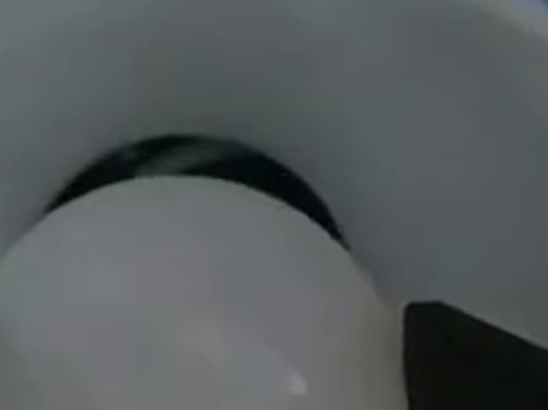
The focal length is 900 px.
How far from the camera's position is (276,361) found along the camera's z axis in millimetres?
104

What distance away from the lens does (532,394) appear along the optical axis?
0.276 ft

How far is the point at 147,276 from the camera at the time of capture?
0.104m

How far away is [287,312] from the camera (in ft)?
0.346

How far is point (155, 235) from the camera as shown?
0.105m

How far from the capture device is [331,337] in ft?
0.348

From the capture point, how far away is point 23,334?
0.102 meters
